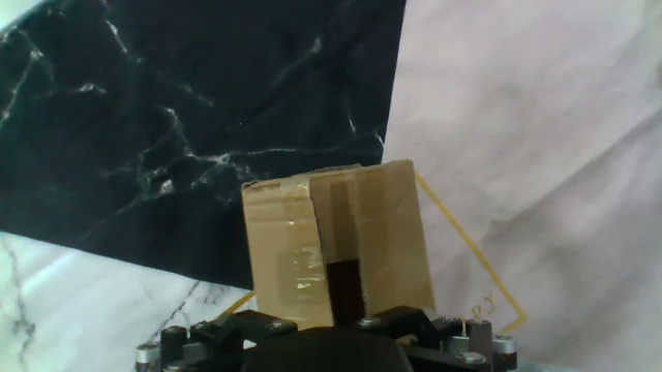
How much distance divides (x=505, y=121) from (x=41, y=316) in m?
0.466

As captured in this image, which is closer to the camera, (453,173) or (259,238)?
(259,238)

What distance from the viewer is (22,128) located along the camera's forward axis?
0.433 meters

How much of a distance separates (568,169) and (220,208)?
12.75 inches

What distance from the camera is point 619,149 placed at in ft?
1.426

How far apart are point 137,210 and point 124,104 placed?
0.098 meters

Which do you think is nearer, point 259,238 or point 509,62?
point 259,238

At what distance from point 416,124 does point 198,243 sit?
0.758 ft

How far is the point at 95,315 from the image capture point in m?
0.435

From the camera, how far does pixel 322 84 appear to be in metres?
0.433

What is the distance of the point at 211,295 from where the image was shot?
1.429ft

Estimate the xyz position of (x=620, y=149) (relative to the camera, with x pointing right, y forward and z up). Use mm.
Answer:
(265, 435, 30)

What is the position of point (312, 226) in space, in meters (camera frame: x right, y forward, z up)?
(-0.012, 0.269, -0.026)

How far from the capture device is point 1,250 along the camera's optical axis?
434 millimetres

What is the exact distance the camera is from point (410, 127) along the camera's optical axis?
0.435 m

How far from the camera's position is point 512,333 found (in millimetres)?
436

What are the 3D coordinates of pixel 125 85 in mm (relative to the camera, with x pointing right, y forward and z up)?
(-192, 433, 89)

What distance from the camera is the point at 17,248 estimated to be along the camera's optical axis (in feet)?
1.424

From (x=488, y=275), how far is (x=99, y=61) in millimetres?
410

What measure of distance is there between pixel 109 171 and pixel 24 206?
85 mm

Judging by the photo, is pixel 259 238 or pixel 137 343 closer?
pixel 259 238
